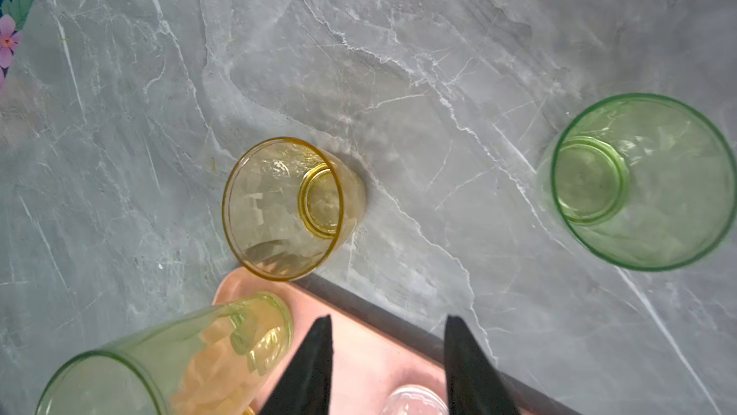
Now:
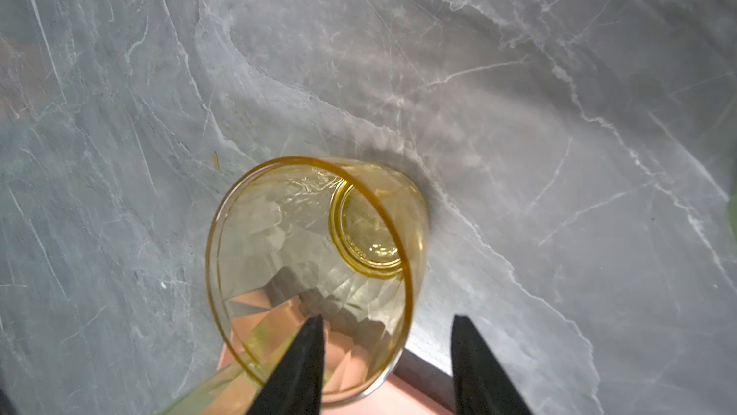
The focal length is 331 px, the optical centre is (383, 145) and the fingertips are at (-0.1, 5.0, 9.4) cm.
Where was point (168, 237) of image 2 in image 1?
[168, 227]
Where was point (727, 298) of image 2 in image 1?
[540, 233]
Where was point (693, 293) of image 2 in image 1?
[522, 231]
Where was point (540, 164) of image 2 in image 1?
[434, 157]
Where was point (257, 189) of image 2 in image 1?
[253, 172]
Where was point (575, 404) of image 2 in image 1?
[460, 315]
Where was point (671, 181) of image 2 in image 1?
[506, 164]
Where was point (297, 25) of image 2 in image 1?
[279, 69]
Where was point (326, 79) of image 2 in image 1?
[298, 105]
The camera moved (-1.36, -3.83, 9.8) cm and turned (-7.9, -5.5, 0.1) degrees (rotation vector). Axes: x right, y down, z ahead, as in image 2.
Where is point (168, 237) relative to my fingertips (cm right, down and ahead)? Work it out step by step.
In image 1: (168, 227)
Lens distortion: small
Without the rotation = (168, 227) rotated by (7.9, 5.5, -0.1) degrees = (215, 177)
Disparity in y = 177 - 237 = -60 px
Pixels from centre = 177 - 145 = 32 px
Depth = (focal length · move down - pixels from centre · move ahead) / disparity = (331 · (-3.83) - 32 · 9.8) / (-60) = (-1267.73 - 313.6) / (-60) = -1581.33 / (-60) = 26.4 cm
Right of the camera ≈ -17.4 cm
Down from the camera ≈ 6.9 cm
Offset = (right, down, depth) - fingertips = (-17.4, 6.9, 26.4) - (-0.1, 5.0, 9.4) = (-17.3, 1.9, 17.0) cm
Would the fingertips close on that exact spot? no
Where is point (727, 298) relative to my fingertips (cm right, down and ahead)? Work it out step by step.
In image 1: (540, 233)
Lens distortion: small
Without the rotation = (540, 233) rotated by (7.9, 5.5, -0.1) degrees = (576, 188)
Disparity in x = 576 - 727 = -151 px
Pixels from centre = 576 - 383 = 193 px
Depth = (focal length · move right - pixels from centre · move ahead) / disparity = (331 · (-1.36) - 193 · 9.8) / (-151) = (-450.16 - 1891.4) / (-151) = -2341.56 / (-151) = 15.5 cm
Right of the camera ≈ 16.2 cm
Down from the camera ≈ 6.8 cm
Offset = (right, down, depth) - fingertips = (16.2, 6.8, 15.5) - (-0.1, 5.0, 9.4) = (16.3, 1.8, 6.1) cm
Would the fingertips close on that exact spot? no
